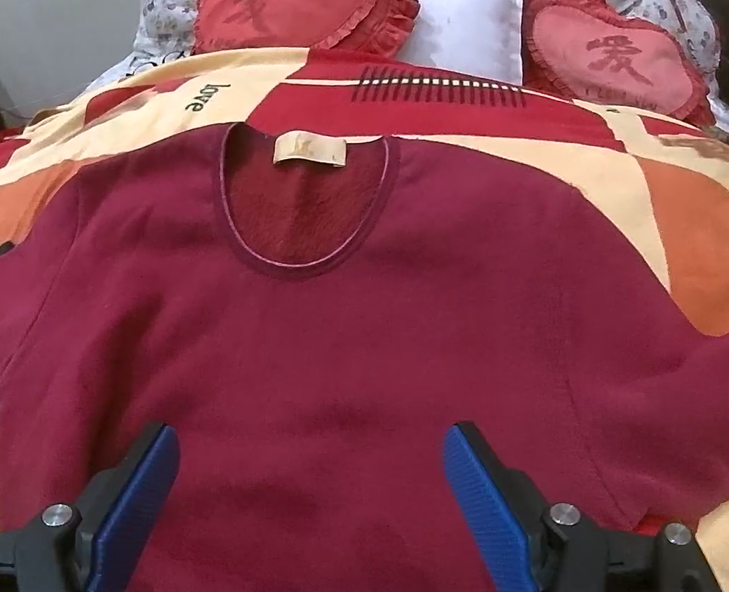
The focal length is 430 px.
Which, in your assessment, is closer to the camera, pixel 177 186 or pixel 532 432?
pixel 532 432

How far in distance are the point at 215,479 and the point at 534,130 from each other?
1.072 feet

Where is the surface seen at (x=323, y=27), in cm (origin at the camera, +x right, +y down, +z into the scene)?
(-5.0, -41.0, 56.6)

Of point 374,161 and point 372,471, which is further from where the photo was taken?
point 374,161

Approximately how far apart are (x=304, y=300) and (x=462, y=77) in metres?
0.31

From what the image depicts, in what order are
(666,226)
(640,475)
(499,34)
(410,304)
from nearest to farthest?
(640,475) → (410,304) → (666,226) → (499,34)

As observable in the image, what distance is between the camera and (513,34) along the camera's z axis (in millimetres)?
652

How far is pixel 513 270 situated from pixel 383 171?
94mm

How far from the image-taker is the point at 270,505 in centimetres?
17.0

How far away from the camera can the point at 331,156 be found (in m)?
0.26

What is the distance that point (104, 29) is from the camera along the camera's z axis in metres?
0.99

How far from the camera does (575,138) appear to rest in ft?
1.00

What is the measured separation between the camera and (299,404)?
19.7 cm

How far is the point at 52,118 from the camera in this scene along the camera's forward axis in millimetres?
446

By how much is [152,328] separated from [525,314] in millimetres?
204

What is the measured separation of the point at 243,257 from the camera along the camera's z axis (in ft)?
0.81

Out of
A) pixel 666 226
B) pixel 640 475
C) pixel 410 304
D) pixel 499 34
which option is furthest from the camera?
pixel 499 34

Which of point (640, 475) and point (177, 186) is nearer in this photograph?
point (640, 475)

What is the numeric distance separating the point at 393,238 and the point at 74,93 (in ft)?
5.05

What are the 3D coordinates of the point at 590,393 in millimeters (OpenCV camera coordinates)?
(112, 46, 188)

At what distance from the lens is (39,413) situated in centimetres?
17.4

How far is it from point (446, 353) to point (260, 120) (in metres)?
0.24

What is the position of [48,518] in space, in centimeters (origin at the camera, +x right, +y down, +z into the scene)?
(-5.9, 4.3, 5.8)
